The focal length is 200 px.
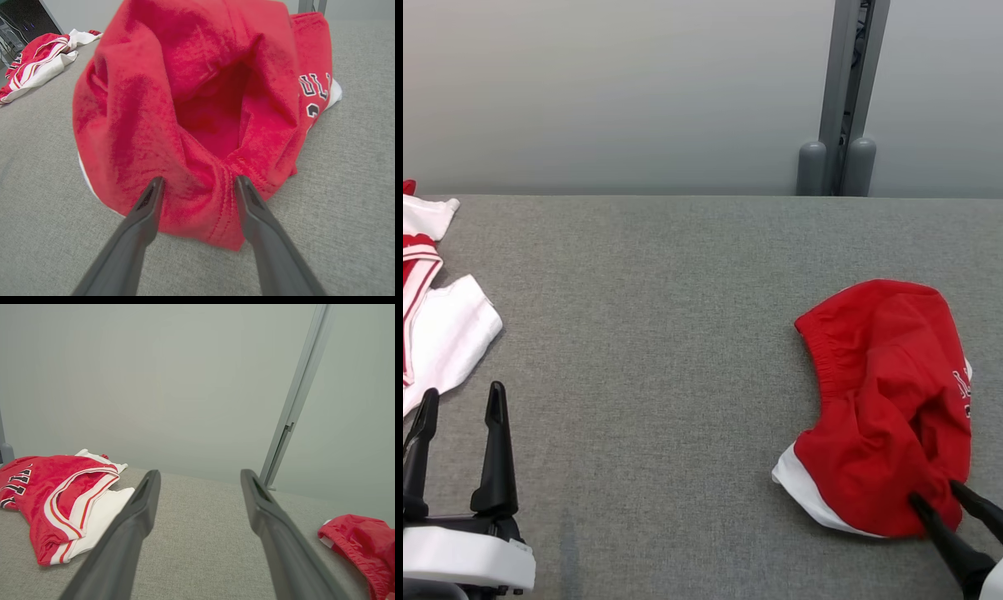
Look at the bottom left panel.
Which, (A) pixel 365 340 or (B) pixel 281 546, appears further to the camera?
(A) pixel 365 340

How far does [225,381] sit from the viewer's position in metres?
0.647

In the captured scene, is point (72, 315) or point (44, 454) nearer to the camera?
point (72, 315)

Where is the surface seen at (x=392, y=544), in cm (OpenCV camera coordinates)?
(25.9, 12.3, 24.4)

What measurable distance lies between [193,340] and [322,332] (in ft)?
1.291

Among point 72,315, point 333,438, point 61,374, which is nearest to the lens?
point 72,315

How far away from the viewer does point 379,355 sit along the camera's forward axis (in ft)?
2.009

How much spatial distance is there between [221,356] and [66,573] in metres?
0.624

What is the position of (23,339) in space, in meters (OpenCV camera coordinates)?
(-0.512, -0.331, 0.598)

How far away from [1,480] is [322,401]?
858 millimetres

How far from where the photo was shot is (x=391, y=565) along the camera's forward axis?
0.767 ft

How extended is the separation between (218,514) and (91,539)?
0.628 ft

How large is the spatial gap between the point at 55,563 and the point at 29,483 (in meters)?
0.174

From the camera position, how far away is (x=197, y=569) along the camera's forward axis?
9.31 inches

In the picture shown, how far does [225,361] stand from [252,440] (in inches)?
10.97

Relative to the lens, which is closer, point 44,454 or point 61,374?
point 61,374

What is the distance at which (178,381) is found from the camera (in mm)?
645

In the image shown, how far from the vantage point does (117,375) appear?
2.094 ft

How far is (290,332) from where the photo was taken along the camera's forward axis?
59.6 cm

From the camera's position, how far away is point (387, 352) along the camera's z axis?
0.608 metres

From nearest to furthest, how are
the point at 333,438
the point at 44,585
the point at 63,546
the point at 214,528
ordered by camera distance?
the point at 44,585, the point at 63,546, the point at 214,528, the point at 333,438

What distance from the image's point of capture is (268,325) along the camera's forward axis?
59.0 centimetres

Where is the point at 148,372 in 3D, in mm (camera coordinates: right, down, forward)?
(-151, -245, 635)
